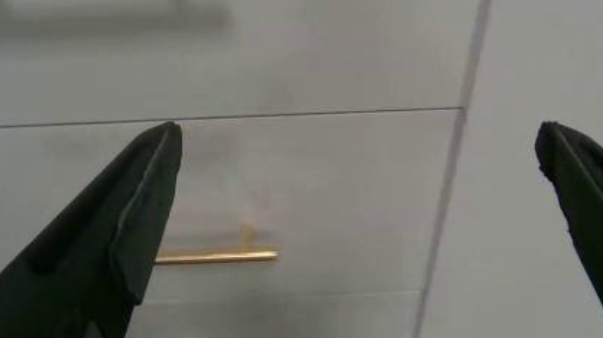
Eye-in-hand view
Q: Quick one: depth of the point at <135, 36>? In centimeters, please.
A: The depth is 28.6 cm.
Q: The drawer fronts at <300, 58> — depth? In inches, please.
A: Looks like 11.8 in.
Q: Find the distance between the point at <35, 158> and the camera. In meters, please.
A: It's 0.360 m away.
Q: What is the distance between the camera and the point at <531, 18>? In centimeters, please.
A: Roughly 28.2 cm from the viewpoint.
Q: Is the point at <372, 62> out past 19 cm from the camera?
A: yes
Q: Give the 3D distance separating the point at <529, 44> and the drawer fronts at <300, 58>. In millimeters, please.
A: ~150 mm
